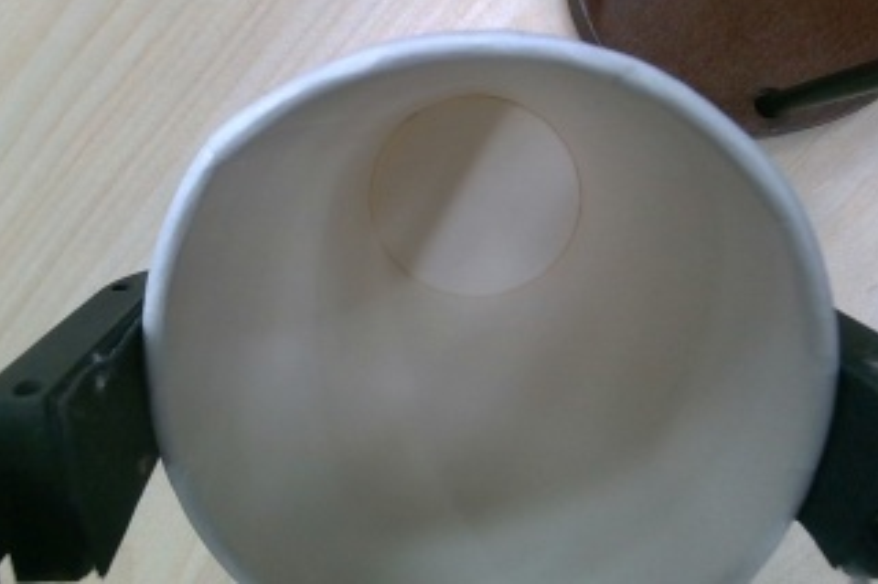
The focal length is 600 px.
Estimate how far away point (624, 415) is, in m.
0.091
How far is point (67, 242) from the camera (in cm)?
19.6
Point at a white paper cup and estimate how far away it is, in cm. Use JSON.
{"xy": [489, 319], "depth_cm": 16.1}
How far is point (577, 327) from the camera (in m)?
0.123
